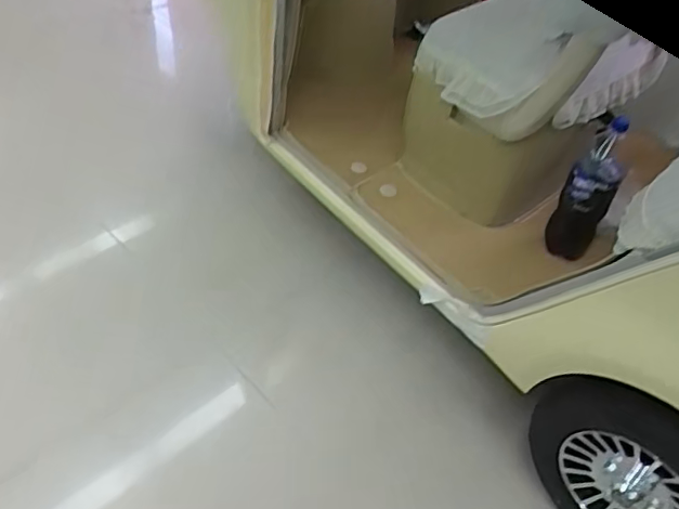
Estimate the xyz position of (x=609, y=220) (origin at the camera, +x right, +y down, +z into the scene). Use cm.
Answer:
(61.9, -7.8, 142.5)

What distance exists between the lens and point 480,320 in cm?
128.9

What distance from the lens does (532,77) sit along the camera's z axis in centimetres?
126.3

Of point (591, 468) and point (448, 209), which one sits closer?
point (591, 468)

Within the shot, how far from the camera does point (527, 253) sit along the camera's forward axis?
149.3 centimetres

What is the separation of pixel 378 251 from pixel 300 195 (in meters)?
0.311

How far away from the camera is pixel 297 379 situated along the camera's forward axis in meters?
2.202

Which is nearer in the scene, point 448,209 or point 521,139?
point 521,139

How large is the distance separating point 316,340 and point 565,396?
3.288 feet

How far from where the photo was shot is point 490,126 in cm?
132.9

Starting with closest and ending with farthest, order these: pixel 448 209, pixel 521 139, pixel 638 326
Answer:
pixel 638 326 → pixel 521 139 → pixel 448 209

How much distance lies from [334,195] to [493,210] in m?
0.403

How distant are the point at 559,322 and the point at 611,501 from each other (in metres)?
0.375

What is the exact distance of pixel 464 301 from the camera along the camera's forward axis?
53.49 inches

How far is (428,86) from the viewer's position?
143.0 centimetres

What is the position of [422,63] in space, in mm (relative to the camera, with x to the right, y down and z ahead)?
(198, -453, 1470)

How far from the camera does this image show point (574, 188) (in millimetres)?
1333

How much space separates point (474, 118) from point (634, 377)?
2.014 feet

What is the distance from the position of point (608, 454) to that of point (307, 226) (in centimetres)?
95.6

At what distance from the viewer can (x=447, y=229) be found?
1.544m

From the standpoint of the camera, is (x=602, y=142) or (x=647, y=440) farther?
(x=602, y=142)

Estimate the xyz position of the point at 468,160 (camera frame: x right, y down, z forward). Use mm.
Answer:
(298, -216, 1433)

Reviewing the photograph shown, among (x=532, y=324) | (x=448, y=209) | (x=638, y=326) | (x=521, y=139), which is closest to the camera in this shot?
(x=638, y=326)
